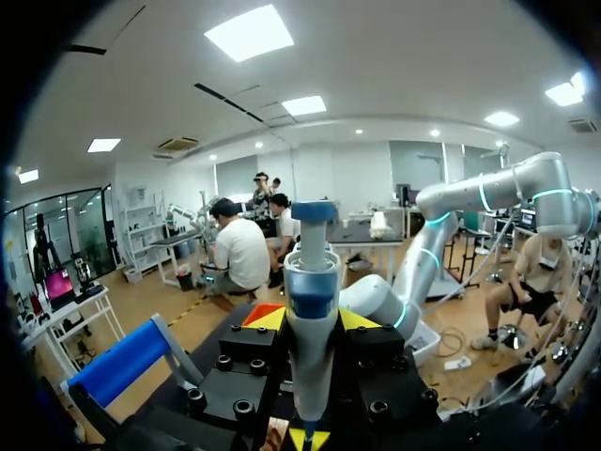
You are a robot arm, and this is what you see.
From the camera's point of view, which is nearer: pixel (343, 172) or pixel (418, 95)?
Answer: Pixel (418, 95)
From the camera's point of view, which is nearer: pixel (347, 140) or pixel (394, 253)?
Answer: Pixel (394, 253)
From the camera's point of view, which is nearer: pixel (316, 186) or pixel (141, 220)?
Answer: Pixel (141, 220)
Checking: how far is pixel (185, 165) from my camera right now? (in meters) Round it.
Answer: Roughly 4.7 m
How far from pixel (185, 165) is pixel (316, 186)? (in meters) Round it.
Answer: Roughly 3.8 m
